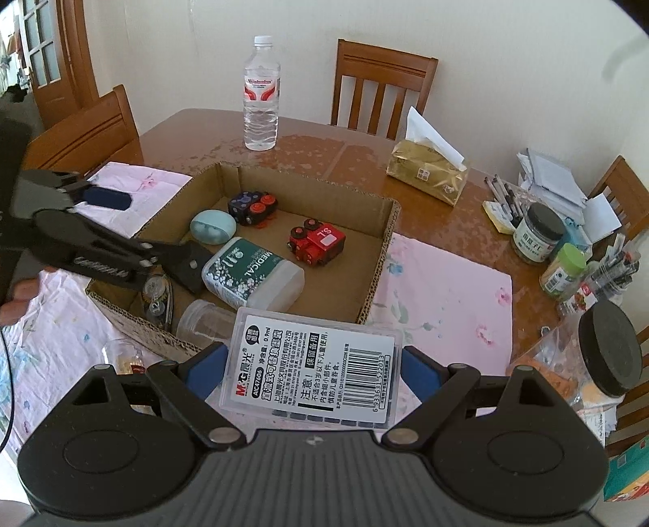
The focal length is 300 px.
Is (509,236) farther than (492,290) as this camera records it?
Yes

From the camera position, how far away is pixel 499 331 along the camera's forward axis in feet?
1.038

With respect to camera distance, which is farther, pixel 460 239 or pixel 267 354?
pixel 460 239

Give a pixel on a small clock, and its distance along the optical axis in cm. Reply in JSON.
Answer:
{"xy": [156, 300], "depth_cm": 28.8}

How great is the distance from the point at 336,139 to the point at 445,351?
1.520ft

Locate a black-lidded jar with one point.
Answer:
(609, 357)

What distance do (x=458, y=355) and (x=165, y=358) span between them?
30.8 centimetres

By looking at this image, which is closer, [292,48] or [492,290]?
[492,290]

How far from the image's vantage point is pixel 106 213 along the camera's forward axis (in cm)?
39.8

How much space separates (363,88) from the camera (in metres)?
1.015

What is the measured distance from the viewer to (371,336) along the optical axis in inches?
5.31

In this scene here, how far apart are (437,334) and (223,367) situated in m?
0.259

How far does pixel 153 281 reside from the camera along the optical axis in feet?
0.983

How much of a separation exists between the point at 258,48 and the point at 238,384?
0.501 m

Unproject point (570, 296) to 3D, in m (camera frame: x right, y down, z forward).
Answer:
(0.366, 0.026, 0.315)

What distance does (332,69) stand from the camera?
1024mm

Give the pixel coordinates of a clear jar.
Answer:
(207, 322)

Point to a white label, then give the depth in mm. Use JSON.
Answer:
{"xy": [312, 371], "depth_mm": 128}

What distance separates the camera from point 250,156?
0.513m

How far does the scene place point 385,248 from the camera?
0.281m

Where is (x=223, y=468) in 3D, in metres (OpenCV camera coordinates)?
(-0.016, 0.035, 0.045)
